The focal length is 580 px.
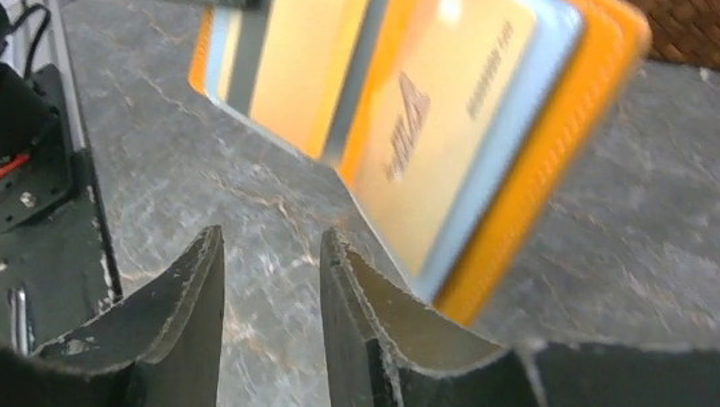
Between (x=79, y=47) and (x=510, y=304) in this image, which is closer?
(x=510, y=304)

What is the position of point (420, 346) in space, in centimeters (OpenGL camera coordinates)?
(0.7, -1.8, -7.7)

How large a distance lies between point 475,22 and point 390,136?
1.84 inches

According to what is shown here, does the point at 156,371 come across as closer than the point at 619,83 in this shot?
Yes

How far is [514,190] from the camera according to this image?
0.460 feet

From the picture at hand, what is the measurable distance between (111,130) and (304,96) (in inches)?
11.70

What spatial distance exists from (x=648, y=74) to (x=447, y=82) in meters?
0.214

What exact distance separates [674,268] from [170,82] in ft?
1.195

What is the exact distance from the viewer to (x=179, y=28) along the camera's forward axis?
1.618 feet

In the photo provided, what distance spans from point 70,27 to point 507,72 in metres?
0.574

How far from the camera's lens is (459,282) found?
15.8 centimetres

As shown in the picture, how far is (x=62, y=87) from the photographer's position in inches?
19.46

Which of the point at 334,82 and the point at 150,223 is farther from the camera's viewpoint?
the point at 150,223

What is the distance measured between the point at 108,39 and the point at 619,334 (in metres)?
0.490

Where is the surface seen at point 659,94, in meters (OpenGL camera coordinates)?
(0.150, 0.056, -0.311)

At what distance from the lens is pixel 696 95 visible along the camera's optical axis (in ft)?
1.001

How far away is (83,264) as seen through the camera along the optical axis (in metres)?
0.359

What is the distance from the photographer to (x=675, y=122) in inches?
11.80

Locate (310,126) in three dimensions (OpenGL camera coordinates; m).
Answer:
(-0.018, 0.028, -0.206)

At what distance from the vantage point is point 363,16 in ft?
0.583

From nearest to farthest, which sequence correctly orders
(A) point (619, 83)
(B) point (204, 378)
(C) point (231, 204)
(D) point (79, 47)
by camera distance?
(B) point (204, 378) → (A) point (619, 83) → (C) point (231, 204) → (D) point (79, 47)

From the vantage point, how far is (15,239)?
38.8cm

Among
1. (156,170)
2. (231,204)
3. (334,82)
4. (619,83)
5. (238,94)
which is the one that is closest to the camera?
(619,83)
